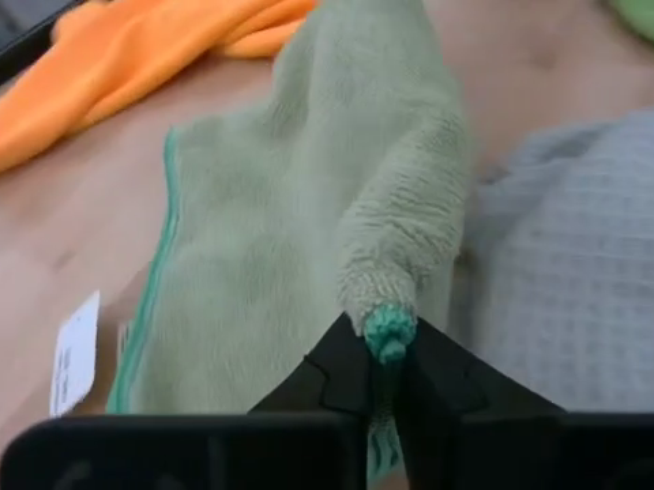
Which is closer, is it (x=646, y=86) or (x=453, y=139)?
(x=453, y=139)

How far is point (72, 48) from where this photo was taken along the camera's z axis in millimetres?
340

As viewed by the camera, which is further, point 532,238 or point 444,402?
point 532,238

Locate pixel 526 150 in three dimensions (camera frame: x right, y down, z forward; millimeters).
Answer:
(91, -43, 198)

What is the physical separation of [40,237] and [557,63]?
12.73 inches

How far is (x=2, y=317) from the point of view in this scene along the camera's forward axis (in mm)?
229

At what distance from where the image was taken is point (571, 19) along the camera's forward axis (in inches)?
11.03

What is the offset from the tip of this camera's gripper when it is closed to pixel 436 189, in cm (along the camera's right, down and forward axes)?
(1.8, -3.5, 1.2)

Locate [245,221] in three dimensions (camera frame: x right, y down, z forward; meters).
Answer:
(-0.038, -0.011, 0.209)

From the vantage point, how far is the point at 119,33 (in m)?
0.341

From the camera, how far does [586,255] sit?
0.147 metres

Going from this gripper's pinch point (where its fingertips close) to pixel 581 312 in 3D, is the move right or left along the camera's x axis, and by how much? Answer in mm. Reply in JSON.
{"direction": "right", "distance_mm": 69}

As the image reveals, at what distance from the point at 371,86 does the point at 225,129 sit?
0.121 m

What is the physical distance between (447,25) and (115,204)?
9.92 inches

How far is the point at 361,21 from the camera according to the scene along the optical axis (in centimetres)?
16.1

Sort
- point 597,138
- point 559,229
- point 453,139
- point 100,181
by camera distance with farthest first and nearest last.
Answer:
point 100,181
point 597,138
point 559,229
point 453,139

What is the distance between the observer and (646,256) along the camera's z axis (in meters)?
0.142

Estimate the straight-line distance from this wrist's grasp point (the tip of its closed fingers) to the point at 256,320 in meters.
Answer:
0.080

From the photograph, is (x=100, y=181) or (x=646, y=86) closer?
(x=646, y=86)

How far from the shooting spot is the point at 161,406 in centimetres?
16.6

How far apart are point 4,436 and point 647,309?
0.821 ft

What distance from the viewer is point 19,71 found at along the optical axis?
16.49 inches

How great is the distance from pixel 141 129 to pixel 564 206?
0.273m

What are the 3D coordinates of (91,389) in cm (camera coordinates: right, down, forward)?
(-10.1, 6.3, 19.0)

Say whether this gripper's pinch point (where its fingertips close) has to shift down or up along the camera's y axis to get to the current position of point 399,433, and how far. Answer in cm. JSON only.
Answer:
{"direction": "down", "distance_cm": 1.9}

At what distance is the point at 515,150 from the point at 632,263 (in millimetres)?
78

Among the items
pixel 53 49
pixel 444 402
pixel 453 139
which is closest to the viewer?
pixel 444 402
